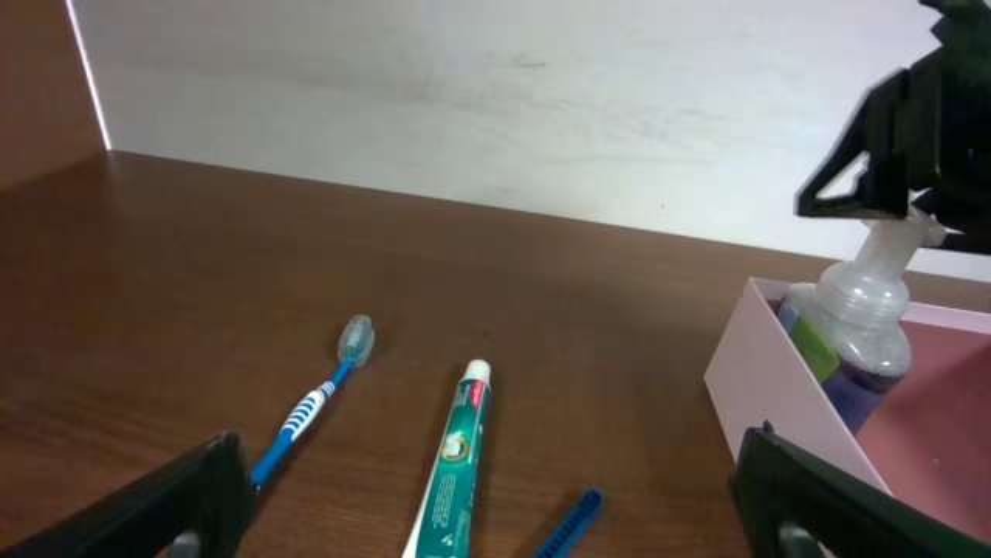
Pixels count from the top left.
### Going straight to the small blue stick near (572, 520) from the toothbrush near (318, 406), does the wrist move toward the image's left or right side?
right

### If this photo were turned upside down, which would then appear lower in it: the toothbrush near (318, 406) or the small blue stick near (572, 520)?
the toothbrush

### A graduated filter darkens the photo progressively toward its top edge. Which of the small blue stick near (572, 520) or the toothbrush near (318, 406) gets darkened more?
the toothbrush

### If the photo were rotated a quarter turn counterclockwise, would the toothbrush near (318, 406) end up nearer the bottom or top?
bottom

